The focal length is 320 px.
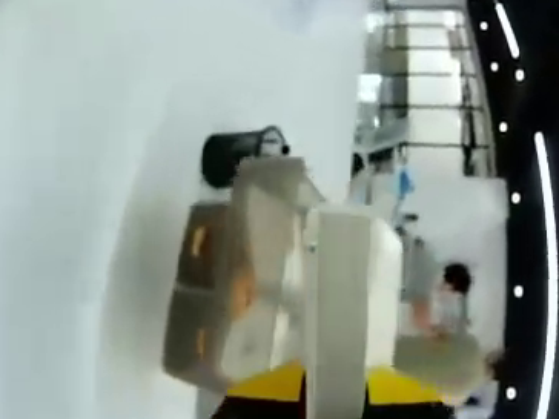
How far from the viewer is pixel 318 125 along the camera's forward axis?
67.7 centimetres

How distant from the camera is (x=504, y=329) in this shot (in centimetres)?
386.4

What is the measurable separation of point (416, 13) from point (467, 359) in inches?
234.72

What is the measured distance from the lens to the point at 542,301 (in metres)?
3.065

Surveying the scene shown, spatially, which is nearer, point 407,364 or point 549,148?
point 407,364

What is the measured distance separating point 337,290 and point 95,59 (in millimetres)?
245

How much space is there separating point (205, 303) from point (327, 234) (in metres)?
0.223

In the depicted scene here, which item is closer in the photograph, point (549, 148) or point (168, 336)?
point (168, 336)

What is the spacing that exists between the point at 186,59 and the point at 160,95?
56 millimetres

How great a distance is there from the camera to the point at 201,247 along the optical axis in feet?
0.973

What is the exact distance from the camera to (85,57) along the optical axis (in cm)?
19.5

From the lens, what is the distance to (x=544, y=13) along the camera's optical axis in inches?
94.93

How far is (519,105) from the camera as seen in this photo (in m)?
3.541

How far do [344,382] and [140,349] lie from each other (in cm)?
24.2

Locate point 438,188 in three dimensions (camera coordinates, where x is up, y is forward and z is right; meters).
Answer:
(0.352, 4.674, 2.477)

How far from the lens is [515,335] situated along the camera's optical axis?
11.539ft

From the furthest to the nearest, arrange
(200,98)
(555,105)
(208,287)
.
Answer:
(555,105) > (200,98) > (208,287)

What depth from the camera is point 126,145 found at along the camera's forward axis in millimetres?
246

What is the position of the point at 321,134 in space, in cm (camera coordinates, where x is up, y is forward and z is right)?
(16.5, 69.4, 8.9)

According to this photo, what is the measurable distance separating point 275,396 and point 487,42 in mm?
6053

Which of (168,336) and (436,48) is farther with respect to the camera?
(436,48)

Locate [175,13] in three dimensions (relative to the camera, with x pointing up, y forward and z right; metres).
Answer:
(0.193, 0.272, -0.113)

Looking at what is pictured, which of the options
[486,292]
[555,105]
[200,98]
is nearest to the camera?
[200,98]
